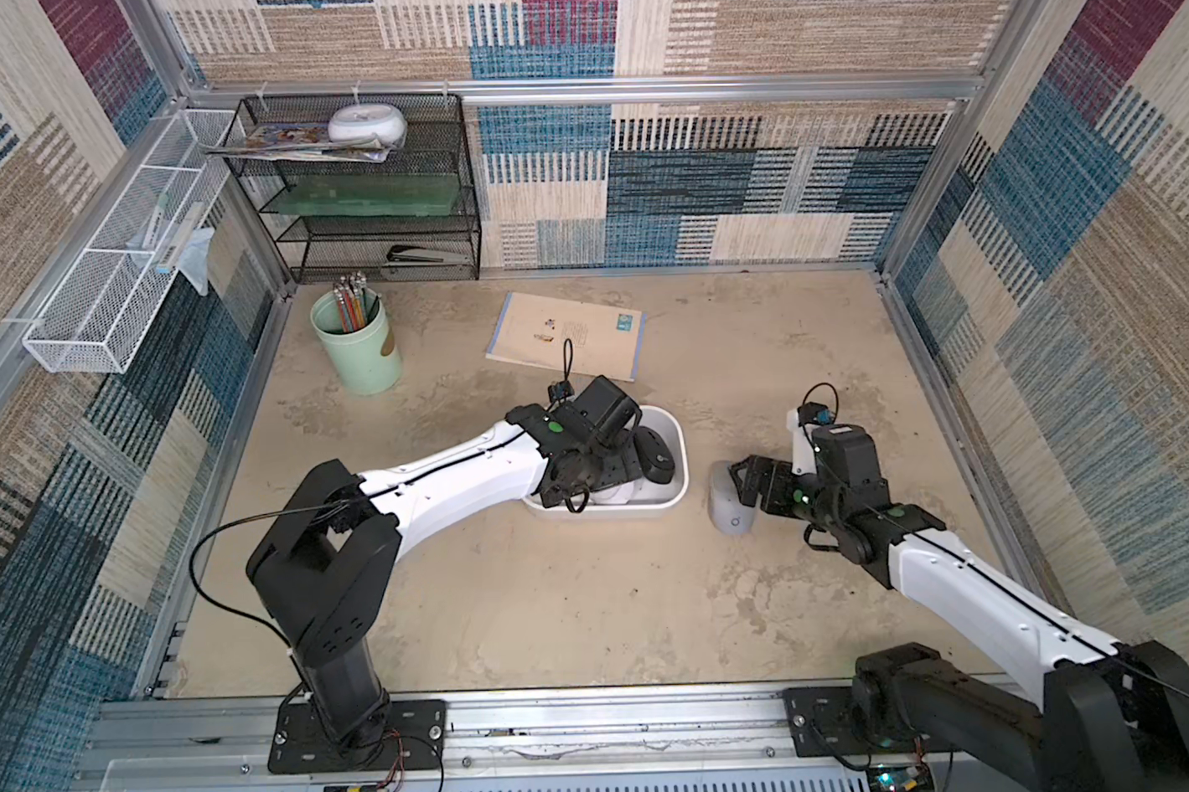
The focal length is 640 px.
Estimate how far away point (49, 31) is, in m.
0.72
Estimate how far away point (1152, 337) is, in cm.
71.1
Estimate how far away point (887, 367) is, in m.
1.09
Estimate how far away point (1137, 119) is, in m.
0.72
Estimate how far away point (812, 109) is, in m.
1.01
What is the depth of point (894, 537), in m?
0.61
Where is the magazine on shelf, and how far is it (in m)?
(298, 141), 0.934 m
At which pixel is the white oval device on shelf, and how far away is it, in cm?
(385, 124), 89.5 cm
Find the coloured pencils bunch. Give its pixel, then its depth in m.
(355, 305), 0.975 m
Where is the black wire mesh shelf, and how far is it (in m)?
(400, 220), 1.163 m
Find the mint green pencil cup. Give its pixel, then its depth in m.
(367, 361), 1.008 m
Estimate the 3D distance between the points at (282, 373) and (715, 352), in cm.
75.2
